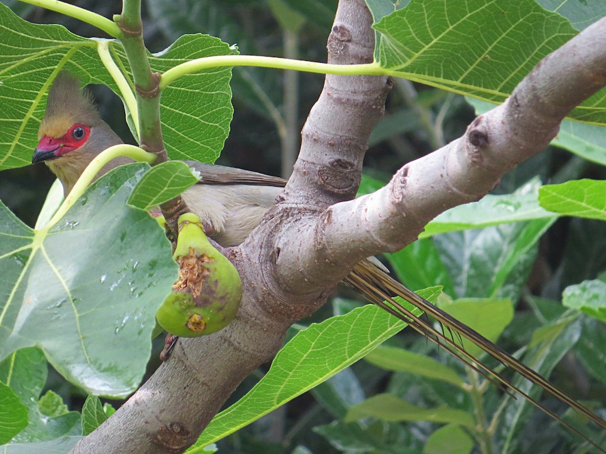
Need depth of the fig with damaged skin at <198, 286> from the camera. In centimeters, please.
Looks like 56.1 centimeters.

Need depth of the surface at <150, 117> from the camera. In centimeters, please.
Looks like 55.0 centimeters.

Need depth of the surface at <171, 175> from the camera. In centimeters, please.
Looks like 52.1 centimeters.

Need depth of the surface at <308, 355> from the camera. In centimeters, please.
Looks like 66.3 centimeters.

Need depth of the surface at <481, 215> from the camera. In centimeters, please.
Looks like 83.5 centimeters.

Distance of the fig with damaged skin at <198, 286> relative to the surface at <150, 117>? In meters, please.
approx 0.086 meters

